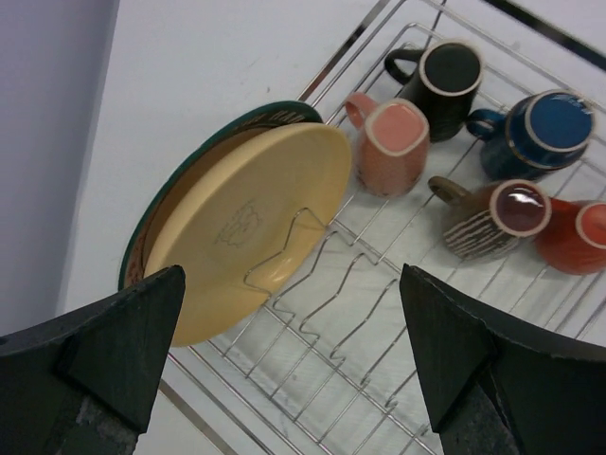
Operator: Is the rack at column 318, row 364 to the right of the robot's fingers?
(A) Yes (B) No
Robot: A
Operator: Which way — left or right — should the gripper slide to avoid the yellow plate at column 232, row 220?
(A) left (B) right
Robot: B
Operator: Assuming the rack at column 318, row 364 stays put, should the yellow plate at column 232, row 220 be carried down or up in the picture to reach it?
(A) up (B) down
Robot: B
